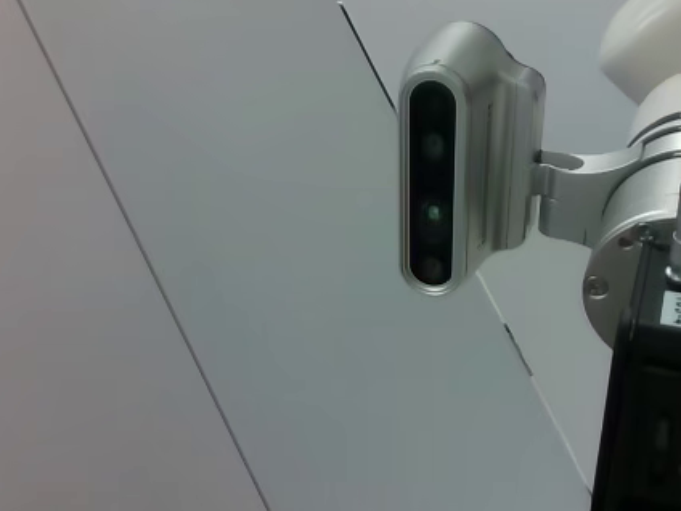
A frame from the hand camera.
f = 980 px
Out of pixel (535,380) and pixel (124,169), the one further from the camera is pixel (535,380).
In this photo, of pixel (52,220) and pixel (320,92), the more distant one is pixel (320,92).
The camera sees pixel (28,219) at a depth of 52.3 cm.
